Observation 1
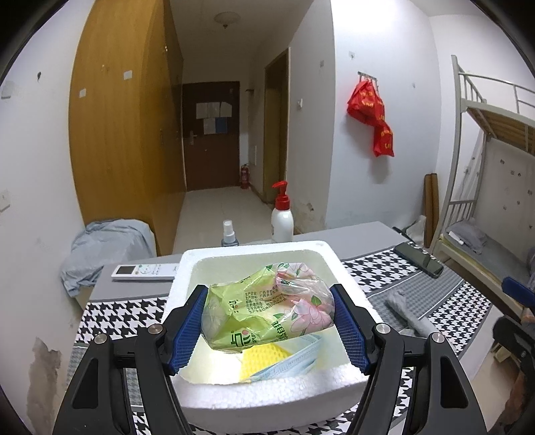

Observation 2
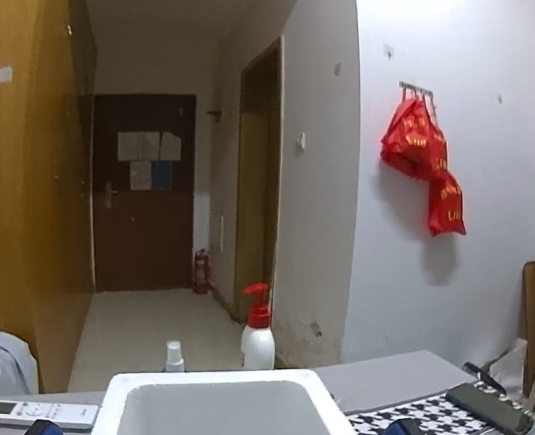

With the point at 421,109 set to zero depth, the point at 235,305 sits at 154 cm.
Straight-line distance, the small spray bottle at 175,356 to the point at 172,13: 322 cm.
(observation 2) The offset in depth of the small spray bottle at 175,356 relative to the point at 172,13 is -247 cm.
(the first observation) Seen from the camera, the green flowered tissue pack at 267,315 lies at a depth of 10 cm.
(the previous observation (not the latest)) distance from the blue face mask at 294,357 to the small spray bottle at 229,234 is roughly 26 cm
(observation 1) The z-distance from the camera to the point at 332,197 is 148 cm.
